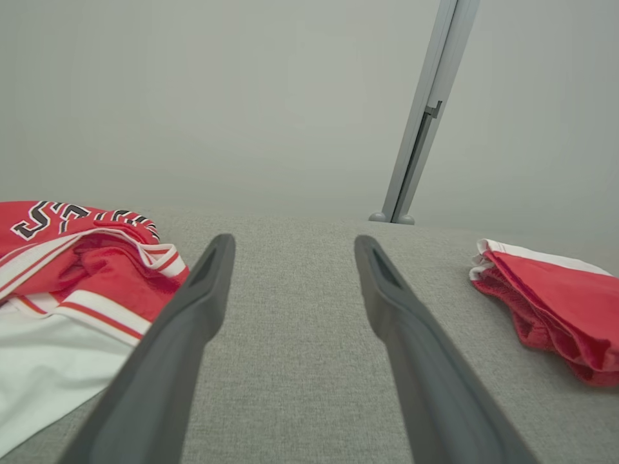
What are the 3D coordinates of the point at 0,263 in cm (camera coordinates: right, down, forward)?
(-21.3, 2.2, 20.7)

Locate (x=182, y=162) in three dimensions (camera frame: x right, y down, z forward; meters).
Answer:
(-0.276, -0.151, 0.674)

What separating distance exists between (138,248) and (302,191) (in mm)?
520

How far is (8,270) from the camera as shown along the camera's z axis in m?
0.201

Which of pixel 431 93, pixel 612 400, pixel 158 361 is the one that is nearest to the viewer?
pixel 158 361

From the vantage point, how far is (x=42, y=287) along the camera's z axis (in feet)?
0.655

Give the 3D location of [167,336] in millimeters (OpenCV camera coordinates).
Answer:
(-31, 23, 69)

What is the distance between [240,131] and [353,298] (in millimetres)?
484

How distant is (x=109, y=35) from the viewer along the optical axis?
1.794 ft

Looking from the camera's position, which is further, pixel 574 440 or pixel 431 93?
pixel 431 93

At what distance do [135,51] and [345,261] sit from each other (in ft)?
1.847

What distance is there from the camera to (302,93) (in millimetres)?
613

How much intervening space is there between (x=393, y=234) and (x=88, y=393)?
1.132 feet

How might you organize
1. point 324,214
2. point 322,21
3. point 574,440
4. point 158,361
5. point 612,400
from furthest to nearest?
point 324,214 > point 322,21 > point 612,400 > point 574,440 > point 158,361

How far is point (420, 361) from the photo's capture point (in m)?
0.066

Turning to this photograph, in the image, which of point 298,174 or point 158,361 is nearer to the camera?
point 158,361

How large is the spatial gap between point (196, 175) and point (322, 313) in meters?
0.536

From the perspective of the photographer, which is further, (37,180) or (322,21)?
(37,180)

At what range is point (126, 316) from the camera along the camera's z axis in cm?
19.3

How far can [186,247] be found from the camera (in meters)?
0.325

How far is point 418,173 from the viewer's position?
0.712 metres

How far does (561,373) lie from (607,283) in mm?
99

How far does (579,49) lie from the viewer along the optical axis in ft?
1.909
